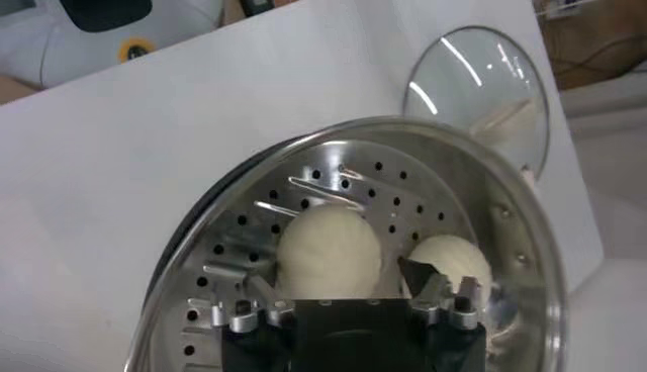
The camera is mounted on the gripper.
**Tell me how far into the scene the point at x=582, y=129 sits, measured from the camera.
(1) 117 cm
(2) 81 cm**
1

**The point at x=525, y=118 — depth?
(1) 17 cm
(2) 10 cm
(3) 27 cm
(4) 45 cm**
4

**How much farther into the scene does the point at x=456, y=43 lie than the point at x=334, y=335?
(1) 34 cm
(2) 22 cm
(3) 14 cm
(4) 9 cm**
1

**Tell which is farther away: the point at x=572, y=96 or the point at x=466, y=54.
(1) the point at x=572, y=96
(2) the point at x=466, y=54**
1

**From where this photo was taken, how far away is the point at x=102, y=322?
(1) 8 cm
(2) 33 cm
(3) 16 cm**
2

